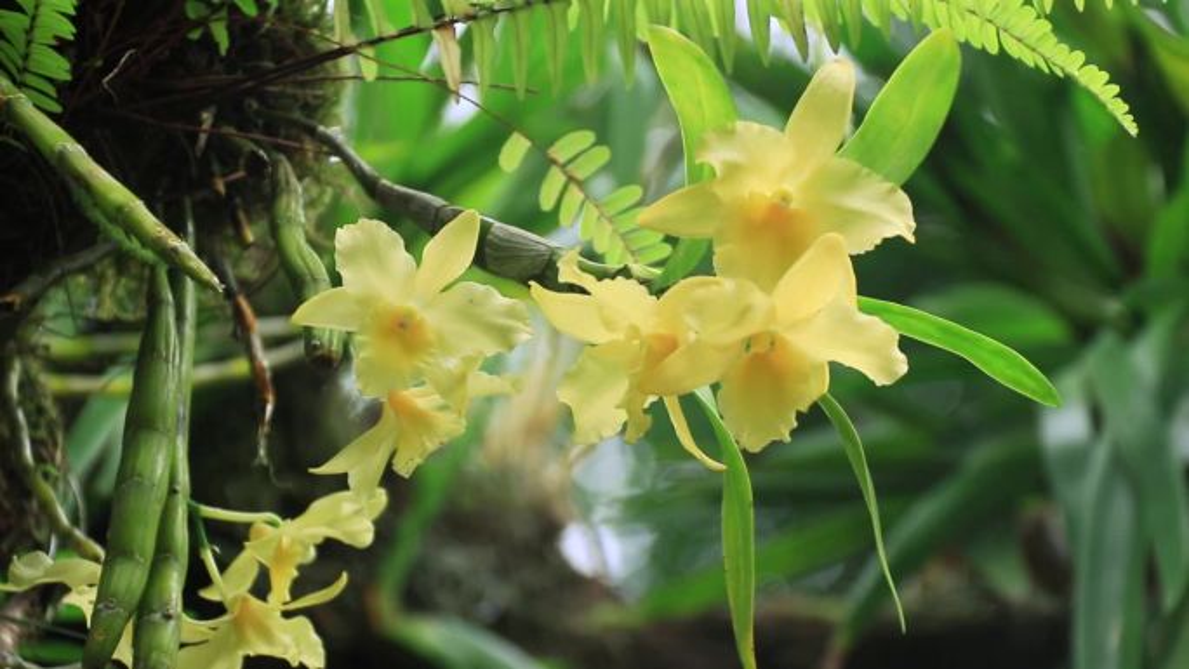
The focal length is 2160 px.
What depth does the camera see the cluster of yellow orchids near 751,285 at?
=> 545 millimeters
What depth does the camera see the yellow orchid flower near 786,188 at?
=> 560 millimeters
What depth does the camera see the spot at pixel 372,374 at?
=> 571 millimeters
